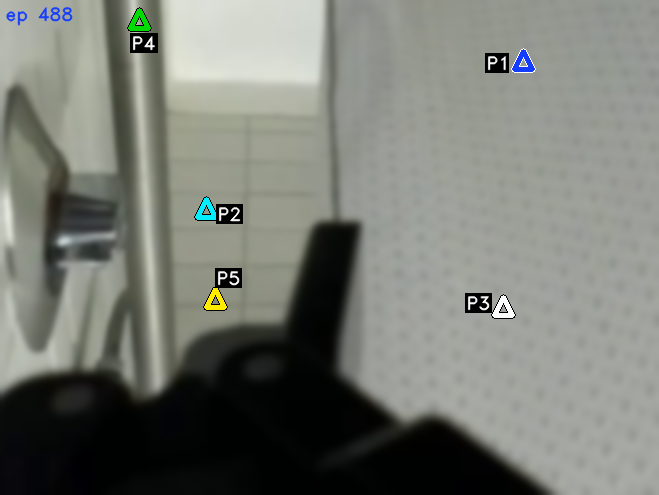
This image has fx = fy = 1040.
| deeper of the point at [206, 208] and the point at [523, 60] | the point at [206, 208] |
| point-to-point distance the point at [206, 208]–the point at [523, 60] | 50.1 inches |
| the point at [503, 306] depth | 12.3 inches |
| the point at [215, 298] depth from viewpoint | 59.1 inches |
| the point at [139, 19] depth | 28.1 inches |
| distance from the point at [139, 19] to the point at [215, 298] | 32.3 inches |
